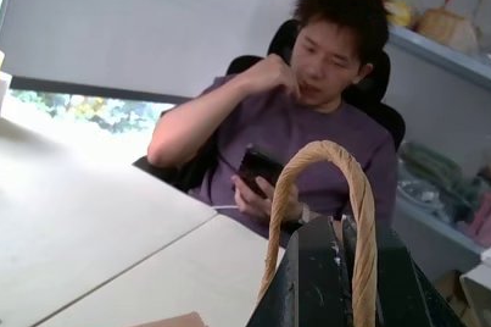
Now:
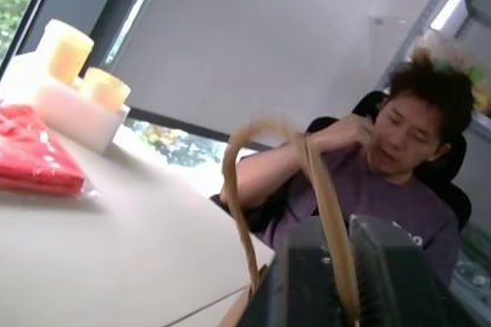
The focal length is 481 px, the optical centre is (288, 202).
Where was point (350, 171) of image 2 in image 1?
[277, 109]
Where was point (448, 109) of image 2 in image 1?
[361, 28]
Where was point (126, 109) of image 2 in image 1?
[5, 77]
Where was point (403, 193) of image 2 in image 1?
[334, 121]
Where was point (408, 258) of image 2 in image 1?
on the gripper
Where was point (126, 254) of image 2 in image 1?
[22, 233]
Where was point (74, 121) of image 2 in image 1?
out of view
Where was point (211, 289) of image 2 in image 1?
[128, 253]
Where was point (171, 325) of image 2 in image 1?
[81, 298]
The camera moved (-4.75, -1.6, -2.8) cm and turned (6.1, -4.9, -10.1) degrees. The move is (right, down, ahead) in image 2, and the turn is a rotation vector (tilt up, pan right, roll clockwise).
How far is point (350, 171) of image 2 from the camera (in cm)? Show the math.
Same point in image 1: (277, 109)
Lens distortion: small
Corrected for the turn = (277, 109) rotated by (-6.1, 4.9, 10.1) degrees = (330, 164)
Disparity in x = 330 - 350 = -20 px
Pixels from centre = 330 - 288 = 42 px
Depth = (focal length × move right - pixels from centre × move ahead) / disparity = (481 × (-4.75) - 42 × (-2.8)) / (-20) = (-2284.75 - (-117.6)) / (-20) = -2167.15 / (-20) = 108.4 cm
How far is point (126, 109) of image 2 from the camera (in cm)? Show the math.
Same point in image 1: (5, 77)
Lens distortion: too large to triangulate
Depth by eye ≈ 66.7 cm
